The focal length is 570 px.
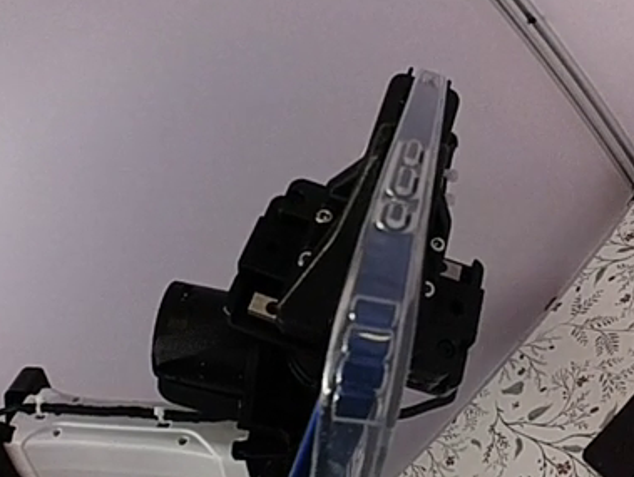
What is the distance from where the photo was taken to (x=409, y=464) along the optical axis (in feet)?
2.34

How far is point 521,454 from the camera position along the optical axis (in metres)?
0.55

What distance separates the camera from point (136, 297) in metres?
0.64

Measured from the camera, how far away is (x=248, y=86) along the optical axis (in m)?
0.63

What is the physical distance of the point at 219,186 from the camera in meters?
0.64

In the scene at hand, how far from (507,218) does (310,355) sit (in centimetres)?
55.4

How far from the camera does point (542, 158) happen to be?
0.73 m

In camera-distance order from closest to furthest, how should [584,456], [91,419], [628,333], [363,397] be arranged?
[363,397] → [91,419] → [584,456] → [628,333]

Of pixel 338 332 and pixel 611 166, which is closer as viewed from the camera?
pixel 338 332

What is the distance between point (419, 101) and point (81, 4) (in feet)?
1.84

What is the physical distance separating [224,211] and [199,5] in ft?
0.78

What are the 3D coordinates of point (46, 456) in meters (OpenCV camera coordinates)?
(-0.185, 0.147, 0.339)

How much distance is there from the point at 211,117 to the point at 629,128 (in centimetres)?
56.0

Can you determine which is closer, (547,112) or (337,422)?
(337,422)

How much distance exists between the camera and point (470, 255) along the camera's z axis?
724mm

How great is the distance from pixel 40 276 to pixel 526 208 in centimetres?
62.0

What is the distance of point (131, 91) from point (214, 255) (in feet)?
0.69

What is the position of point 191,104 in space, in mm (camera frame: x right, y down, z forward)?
(-142, -150, 620)

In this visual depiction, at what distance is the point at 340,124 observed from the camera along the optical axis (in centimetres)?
66.1

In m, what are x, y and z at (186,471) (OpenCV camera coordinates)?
(-0.082, 0.143, 0.327)

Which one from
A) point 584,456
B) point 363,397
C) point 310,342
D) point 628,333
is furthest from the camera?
point 628,333

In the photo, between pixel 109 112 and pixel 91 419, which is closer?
pixel 91 419

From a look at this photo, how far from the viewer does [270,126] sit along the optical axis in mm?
644
